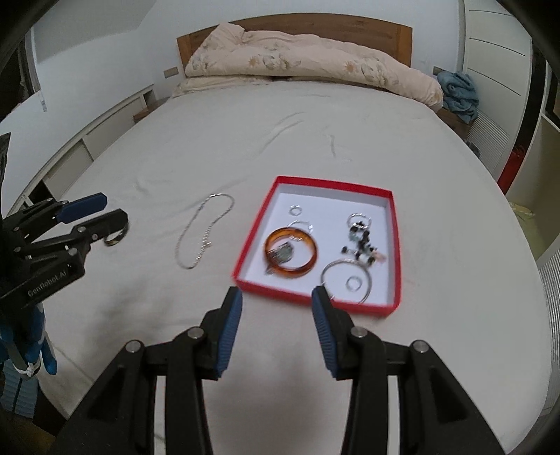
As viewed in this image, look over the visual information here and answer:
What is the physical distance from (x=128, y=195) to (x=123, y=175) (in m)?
0.158

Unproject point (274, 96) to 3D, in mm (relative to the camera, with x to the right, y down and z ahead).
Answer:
(-12, -643, 843)

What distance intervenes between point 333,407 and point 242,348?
0.131 m

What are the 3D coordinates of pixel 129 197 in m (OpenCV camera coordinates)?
(-0.383, -0.099, 0.454)

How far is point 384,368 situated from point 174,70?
2295mm

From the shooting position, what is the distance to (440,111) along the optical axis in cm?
93.7

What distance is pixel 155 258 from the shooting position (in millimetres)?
326

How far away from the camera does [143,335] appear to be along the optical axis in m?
0.242

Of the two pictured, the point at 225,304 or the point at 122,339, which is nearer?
the point at 225,304

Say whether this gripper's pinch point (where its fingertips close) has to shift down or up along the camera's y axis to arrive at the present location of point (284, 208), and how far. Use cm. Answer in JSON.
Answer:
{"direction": "up", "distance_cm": 8.4}

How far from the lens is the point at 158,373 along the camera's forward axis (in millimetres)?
62

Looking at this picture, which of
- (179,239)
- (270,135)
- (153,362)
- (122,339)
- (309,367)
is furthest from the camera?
(270,135)

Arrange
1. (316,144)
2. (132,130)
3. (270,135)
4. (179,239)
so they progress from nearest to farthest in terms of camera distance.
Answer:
(179,239) → (316,144) → (270,135) → (132,130)

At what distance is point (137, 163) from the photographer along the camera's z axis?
57.1 cm

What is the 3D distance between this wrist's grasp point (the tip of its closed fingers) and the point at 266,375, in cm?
14.9

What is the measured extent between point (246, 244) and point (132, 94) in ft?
6.857

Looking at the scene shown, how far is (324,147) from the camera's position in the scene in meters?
0.496

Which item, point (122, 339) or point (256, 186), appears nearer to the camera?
point (122, 339)

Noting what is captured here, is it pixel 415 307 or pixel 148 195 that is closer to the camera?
pixel 415 307

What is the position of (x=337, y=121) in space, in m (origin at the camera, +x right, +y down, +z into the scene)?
(0.195, -0.370, 0.606)

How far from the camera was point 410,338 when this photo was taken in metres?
0.211

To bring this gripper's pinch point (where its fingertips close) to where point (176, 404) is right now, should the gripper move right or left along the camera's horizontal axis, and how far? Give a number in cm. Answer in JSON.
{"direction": "left", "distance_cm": 3.0}

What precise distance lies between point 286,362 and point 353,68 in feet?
4.253

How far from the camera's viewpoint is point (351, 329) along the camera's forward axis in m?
0.077

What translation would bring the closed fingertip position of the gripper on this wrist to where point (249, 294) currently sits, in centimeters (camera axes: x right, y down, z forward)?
(-3.8, 4.2, 14.7)

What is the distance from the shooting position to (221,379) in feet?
0.679

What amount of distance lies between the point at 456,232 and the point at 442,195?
0.108 metres
